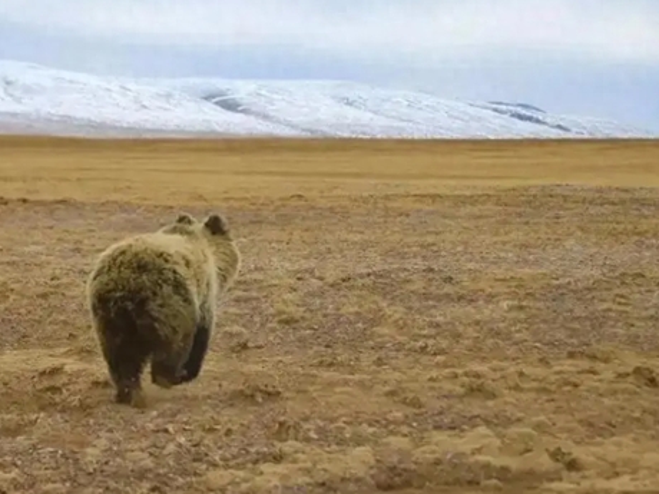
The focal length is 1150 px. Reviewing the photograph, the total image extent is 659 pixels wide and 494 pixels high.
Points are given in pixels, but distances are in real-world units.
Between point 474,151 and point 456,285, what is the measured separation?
48240 millimetres

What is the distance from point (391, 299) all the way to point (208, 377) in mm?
4343

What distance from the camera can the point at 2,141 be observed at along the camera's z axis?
69.3 metres

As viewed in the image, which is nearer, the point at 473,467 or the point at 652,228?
the point at 473,467

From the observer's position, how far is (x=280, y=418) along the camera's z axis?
787cm

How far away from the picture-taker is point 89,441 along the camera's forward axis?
23.8 ft

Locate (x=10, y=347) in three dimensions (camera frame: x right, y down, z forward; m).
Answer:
(-2.95, 0.93, 10.55)

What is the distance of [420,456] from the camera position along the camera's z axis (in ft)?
23.3

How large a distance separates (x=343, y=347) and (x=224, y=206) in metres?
15.1

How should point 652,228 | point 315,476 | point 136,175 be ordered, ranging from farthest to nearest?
point 136,175
point 652,228
point 315,476

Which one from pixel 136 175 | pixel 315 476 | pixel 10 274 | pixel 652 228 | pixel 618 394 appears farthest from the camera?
pixel 136 175

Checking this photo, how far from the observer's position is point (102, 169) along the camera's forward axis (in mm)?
41053

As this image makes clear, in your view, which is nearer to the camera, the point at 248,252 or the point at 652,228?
the point at 248,252

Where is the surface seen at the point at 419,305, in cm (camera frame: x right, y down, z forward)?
(99, 65, 1279)

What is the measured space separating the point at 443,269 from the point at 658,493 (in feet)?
29.6

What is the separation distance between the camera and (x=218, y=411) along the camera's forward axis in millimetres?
8042

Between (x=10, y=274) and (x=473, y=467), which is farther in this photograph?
(x=10, y=274)

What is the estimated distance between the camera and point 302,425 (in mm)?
7716

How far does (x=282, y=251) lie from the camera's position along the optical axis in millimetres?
17658

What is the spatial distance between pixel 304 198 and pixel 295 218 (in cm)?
475

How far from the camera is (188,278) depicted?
8.19 meters

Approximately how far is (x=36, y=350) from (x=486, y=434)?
15.3ft

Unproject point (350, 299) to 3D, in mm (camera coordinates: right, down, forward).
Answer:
(234, 600, 13090)
